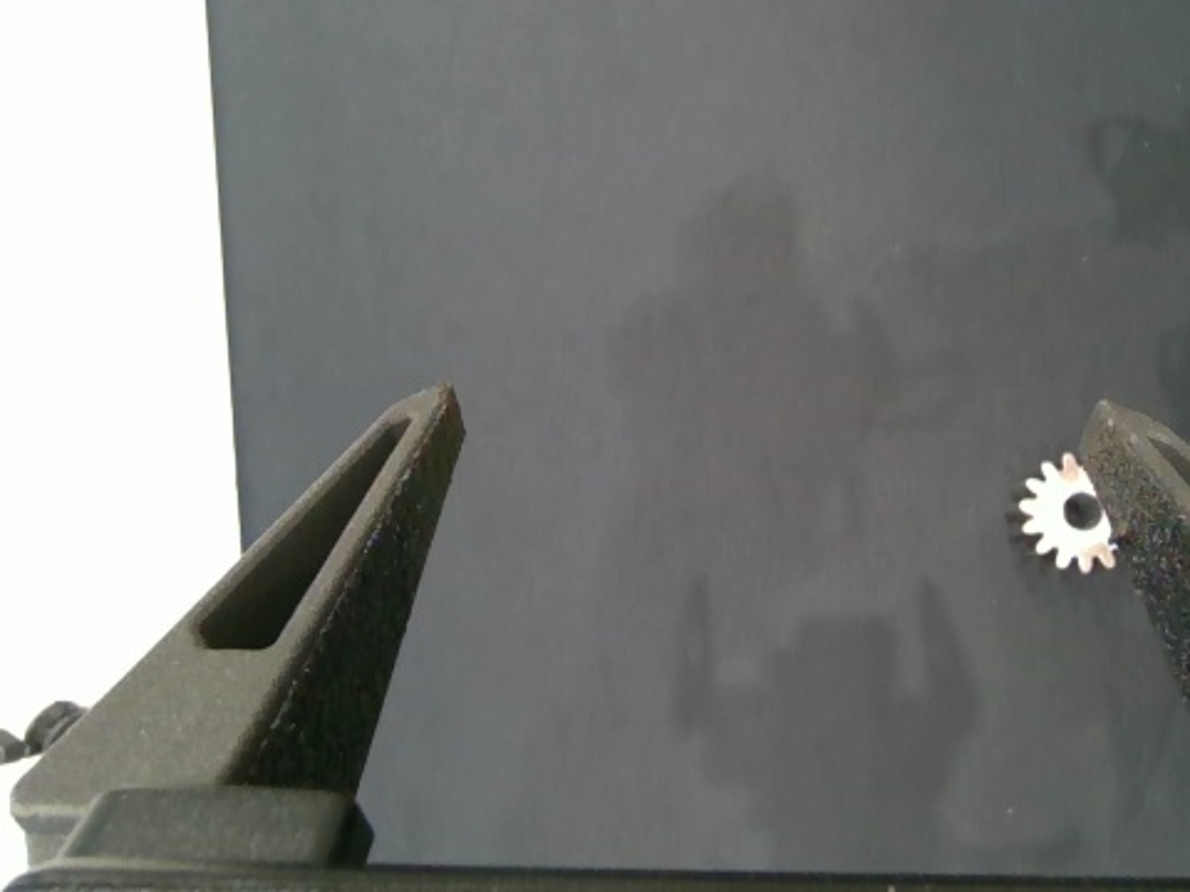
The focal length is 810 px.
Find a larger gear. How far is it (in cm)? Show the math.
Pixel: (1067, 521)
Edges: (1041, 473), (1087, 572)
Span in the image = √((1087 − 1041)² + (572 − 473)²) = 109 px
True span ≈ 4.6 cm
Distance = focal length × true span / span in the image = 810 × 4.6 / 109 = 34.2 cm
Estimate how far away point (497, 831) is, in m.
0.38
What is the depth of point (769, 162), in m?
0.42
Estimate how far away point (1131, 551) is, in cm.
11.2
